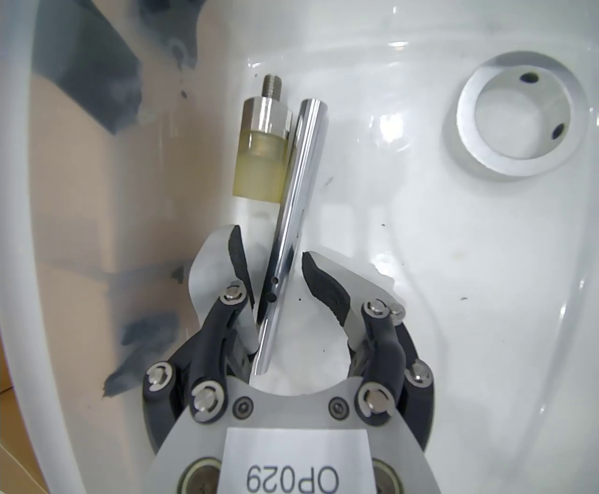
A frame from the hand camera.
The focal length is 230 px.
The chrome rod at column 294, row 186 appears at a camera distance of 11.2 centimetres.
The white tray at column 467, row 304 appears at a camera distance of 10.2 centimetres.
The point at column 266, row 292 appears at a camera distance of 12.0 centimetres.
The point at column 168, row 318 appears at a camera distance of 11.0 centimetres.
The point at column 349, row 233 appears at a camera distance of 11.4 centimetres.
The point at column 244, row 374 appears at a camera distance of 8.1 centimetres.
